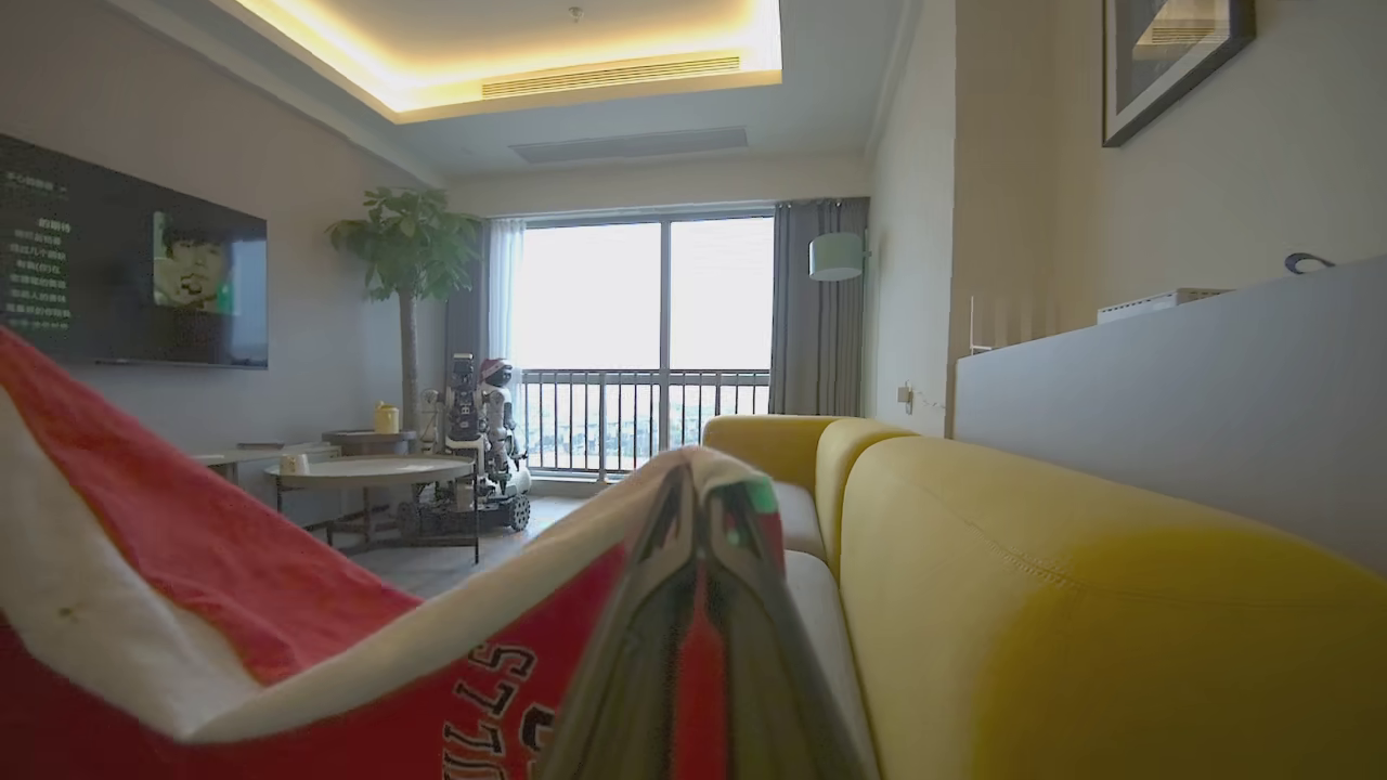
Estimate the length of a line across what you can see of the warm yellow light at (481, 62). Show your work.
True size: about 239.7 cm
Edge pixels: (305, 62), (780, 62)
Apparent size = 780 - 305 = 475 px
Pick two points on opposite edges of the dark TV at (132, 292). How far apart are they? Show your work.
True size: about 73.2 cm
Edge pixels: (130, 363), (137, 177)
Apparent size = sqrt((137 - 130)^2 + (363 - 177)^2) = 186 px
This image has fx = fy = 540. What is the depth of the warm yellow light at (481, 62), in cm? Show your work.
Depth = focal length * true size / apparent size = 540 * 239.7 / 475 = 272.5 cm
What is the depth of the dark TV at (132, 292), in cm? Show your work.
Depth = focal length * true size / apparent size = 540 * 73.2 / 186 = 212.5 cm
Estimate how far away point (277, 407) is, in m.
2.744
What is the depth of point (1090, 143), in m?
1.358
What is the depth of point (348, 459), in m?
2.592
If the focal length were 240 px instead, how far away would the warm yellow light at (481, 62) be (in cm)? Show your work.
Depth = focal length * true size / apparent size = 240 * 239.7 / 475 = 121.1 cm
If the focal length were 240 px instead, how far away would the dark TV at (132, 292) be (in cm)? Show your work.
Depth = focal length * true size / apparent size = 240 * 73.2 / 186 = 94.5 cm
